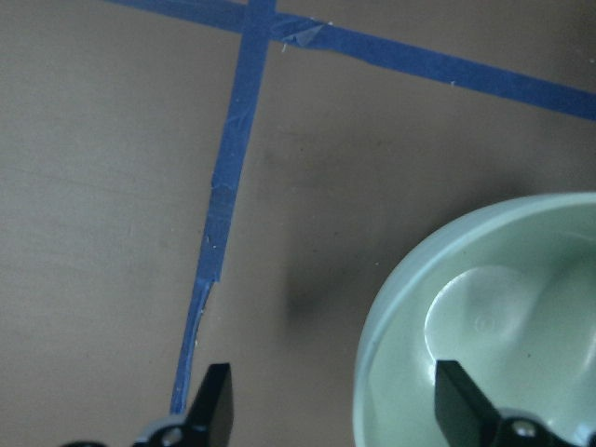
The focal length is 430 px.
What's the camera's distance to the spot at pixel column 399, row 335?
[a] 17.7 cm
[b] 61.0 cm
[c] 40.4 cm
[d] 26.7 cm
a
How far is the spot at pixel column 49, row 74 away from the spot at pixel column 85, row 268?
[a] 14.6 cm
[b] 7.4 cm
b
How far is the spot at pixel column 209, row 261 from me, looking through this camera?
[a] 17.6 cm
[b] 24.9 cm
a
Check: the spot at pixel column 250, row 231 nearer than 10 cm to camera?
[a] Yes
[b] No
b
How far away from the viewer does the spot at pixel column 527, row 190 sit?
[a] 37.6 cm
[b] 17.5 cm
b
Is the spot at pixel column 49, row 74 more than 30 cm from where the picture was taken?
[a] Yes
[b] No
b
